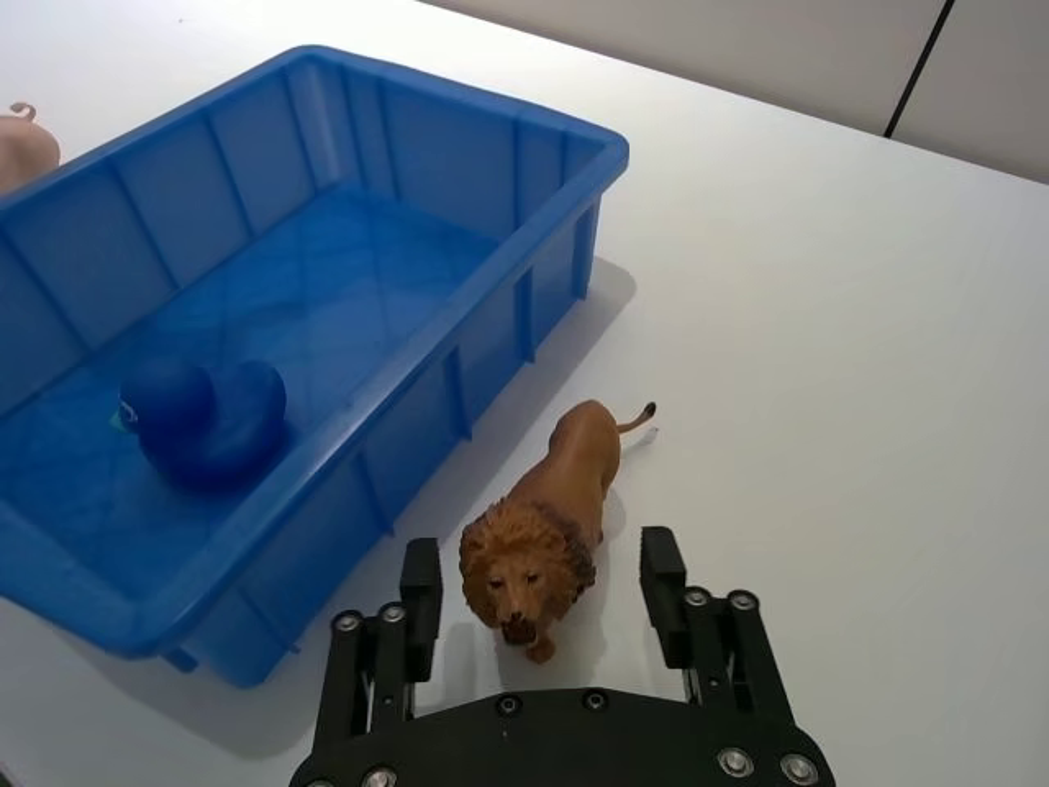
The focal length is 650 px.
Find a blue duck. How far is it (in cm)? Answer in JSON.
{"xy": [205, 415], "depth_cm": 21.8}
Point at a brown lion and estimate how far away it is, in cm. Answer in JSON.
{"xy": [554, 510], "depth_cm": 16.2}
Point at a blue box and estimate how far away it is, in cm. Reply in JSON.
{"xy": [354, 269], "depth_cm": 31.3}
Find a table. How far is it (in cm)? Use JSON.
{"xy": [853, 327], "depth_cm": 29.7}
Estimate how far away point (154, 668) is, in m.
0.20
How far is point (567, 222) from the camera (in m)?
0.23
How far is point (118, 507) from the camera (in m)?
0.23
